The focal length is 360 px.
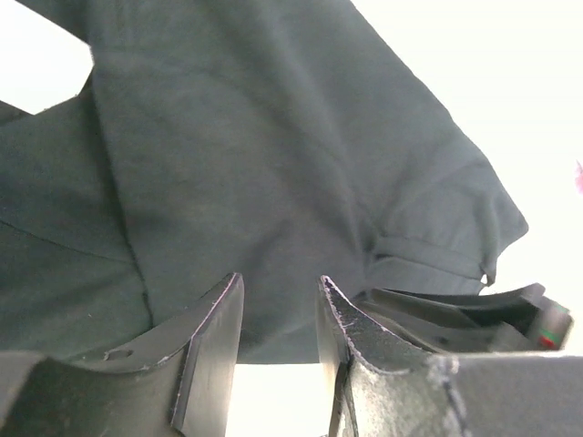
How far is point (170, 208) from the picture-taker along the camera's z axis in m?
0.180

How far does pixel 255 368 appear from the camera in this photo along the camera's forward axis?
0.900ft

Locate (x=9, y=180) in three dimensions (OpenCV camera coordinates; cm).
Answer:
(-10.7, -1.5, 13.0)

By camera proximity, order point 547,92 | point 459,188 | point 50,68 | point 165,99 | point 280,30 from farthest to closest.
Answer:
point 547,92, point 459,188, point 280,30, point 165,99, point 50,68

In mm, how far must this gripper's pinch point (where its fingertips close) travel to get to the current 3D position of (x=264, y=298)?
94

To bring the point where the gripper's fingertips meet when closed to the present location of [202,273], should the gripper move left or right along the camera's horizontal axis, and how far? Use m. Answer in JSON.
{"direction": "left", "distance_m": 0.047}

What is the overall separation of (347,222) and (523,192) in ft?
1.303

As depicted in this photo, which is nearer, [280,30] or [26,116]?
[26,116]

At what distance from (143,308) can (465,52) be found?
311 mm

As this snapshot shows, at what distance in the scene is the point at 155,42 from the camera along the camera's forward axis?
147mm

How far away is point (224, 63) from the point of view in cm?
16.9

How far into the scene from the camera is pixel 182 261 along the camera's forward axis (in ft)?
0.643

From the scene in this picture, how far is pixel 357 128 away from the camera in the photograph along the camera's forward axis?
0.247 metres

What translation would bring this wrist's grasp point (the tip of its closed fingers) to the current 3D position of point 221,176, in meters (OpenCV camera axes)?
(-0.033, -0.049, 0.043)

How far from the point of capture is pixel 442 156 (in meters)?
0.333

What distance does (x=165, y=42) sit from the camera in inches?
5.87

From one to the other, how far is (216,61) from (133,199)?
7.6 centimetres

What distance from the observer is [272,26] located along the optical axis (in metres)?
0.178

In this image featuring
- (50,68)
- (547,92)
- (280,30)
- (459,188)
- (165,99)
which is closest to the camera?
(50,68)

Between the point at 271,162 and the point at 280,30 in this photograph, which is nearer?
the point at 280,30

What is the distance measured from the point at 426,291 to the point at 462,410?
0.436 meters

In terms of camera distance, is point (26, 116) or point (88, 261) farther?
point (88, 261)

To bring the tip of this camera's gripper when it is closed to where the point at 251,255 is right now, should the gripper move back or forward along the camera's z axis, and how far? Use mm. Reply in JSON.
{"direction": "forward", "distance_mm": 79}

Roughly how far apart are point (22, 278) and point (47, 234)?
2.1 centimetres

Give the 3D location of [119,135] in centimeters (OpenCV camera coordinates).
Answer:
(-7.6, -3.7, 15.1)

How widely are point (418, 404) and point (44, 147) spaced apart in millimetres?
153

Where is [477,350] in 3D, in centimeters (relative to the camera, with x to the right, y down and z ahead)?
(9.5, 6.8, 18.6)
